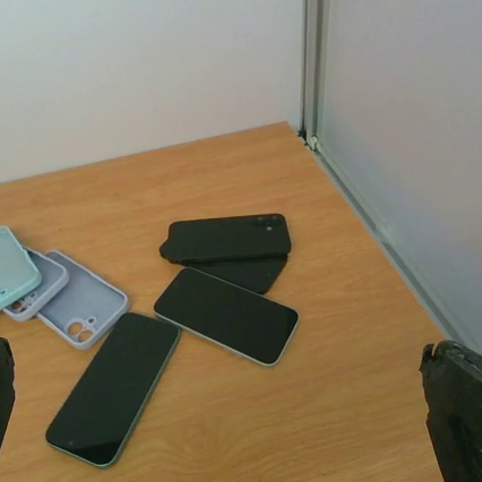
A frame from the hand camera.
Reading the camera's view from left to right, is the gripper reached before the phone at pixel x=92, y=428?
no
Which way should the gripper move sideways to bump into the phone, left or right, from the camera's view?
left
